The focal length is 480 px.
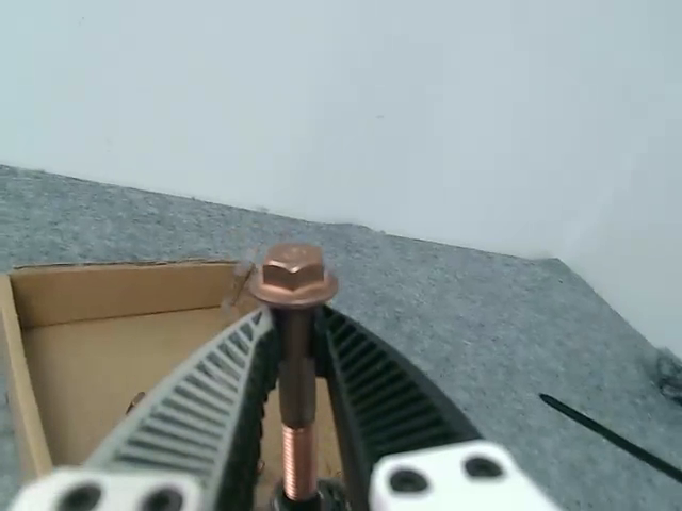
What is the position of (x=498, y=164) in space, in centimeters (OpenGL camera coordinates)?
(21.6, 13.0, -66.1)

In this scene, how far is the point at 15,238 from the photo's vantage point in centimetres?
36.6

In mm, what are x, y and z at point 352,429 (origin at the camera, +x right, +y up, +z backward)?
(2, -32, -90)

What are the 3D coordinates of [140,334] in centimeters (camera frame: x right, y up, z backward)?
(-13.7, -5.2, -32.9)

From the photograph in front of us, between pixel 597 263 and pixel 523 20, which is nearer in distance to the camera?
pixel 523 20

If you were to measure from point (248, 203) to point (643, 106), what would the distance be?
0.583 metres

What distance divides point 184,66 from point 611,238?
0.704 meters

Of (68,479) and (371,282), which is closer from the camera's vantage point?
(68,479)

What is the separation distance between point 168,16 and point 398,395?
1.326ft

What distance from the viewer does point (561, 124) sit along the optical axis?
2.162 feet

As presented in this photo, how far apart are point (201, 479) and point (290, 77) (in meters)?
0.439

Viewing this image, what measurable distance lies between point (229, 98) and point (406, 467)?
0.435 m

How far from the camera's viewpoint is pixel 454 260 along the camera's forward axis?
672 millimetres

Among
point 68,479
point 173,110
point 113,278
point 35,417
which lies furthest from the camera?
point 173,110

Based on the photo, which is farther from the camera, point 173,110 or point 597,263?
point 597,263

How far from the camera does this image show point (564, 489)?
38.0 centimetres

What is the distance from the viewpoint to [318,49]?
456mm

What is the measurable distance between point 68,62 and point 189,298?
0.716 feet

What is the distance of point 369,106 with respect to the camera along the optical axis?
1.717ft

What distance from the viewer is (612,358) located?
0.614m

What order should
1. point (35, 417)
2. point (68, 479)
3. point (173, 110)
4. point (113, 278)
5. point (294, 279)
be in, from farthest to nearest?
point (173, 110), point (113, 278), point (35, 417), point (294, 279), point (68, 479)

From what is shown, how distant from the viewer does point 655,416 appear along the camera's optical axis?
533 mm

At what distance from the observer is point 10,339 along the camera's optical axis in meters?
0.245
